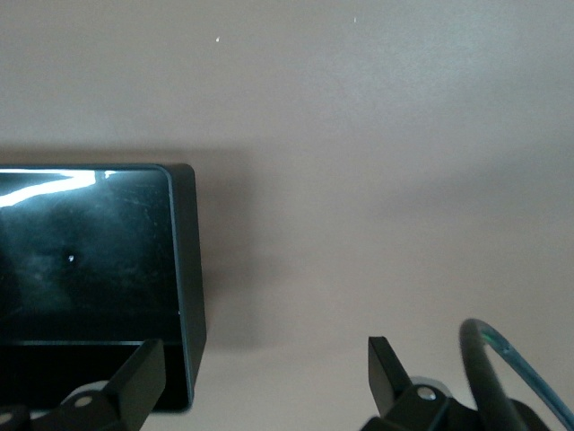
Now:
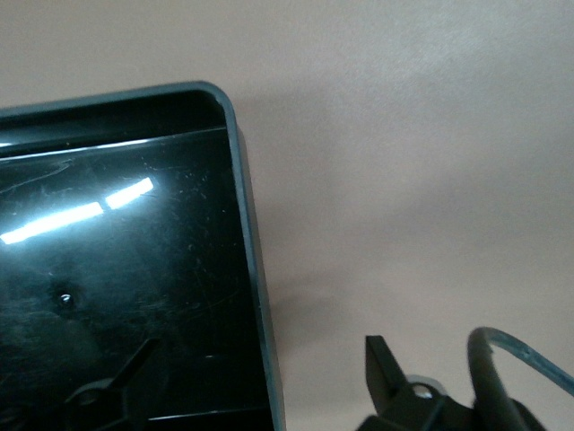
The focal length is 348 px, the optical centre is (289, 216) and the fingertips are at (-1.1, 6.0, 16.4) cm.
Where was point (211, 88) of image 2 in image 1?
[162, 168]
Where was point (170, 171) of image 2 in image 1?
[145, 188]
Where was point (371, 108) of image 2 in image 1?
[288, 161]
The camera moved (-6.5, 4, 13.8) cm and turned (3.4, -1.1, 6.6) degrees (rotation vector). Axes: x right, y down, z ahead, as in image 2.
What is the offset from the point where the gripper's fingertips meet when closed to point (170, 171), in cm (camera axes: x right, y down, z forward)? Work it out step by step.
In image 1: (145, 188)
Lens distortion: small
Corrected for the turn = (145, 188) rotated by (-3.4, 1.1, -6.6) degrees = (152, 225)
Parallax in y = 225 - 171 = 54 px
Pixels from centre = 225 - 216 = 9 px
Depth = (focal length * move down - pixels from centre * move ahead) / parallax = (348 * 4 - 9 * 13.8) / 54 = (1392 - 124.2) / 54 = 1267.8 / 54 = 23.5 cm
Right of the camera = (x - centre x) * depth / focal length = (170 - 289) * 23.5 / 348 = -8.0 cm
Down from the camera = (y - centre y) * depth / focal length = (171 - 216) * 23.5 / 348 = -3.0 cm
From the fingertips = (right, down, depth) - fingertips = (-8.0, -3.0, 23.5) - (-1.1, 6.0, 16.4) = (-6.9, -9.0, 7.1) cm
Between the fingers? no
